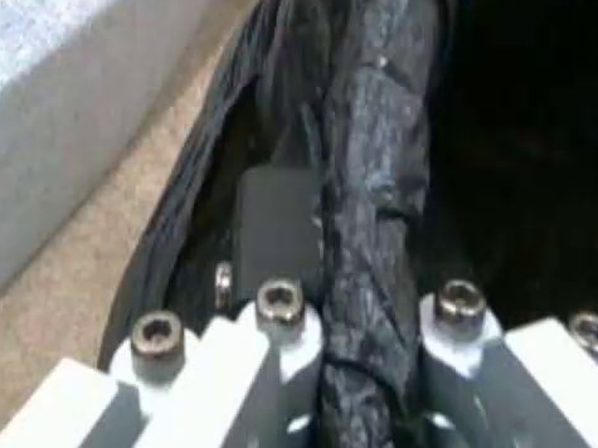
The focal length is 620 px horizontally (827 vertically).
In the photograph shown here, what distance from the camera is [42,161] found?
0.435 m

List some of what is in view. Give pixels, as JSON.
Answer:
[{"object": "black liner", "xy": [375, 118]}]

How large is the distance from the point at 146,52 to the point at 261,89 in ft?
1.238

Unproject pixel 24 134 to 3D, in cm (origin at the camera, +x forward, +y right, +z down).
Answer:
(39.8, -18.2, -4.5)

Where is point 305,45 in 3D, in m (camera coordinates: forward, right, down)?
(0.143, 0.002, -0.032)

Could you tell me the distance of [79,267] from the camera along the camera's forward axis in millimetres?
505

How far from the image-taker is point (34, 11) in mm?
377

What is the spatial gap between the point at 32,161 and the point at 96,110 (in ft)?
0.205

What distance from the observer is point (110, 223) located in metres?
0.528

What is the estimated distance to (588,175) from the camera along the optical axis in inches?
9.88

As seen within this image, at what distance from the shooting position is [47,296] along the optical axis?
0.488 meters

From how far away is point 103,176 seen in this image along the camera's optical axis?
545 millimetres

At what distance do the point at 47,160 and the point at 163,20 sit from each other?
13.3 centimetres

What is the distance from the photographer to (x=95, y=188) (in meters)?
0.538

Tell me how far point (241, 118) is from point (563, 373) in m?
0.097
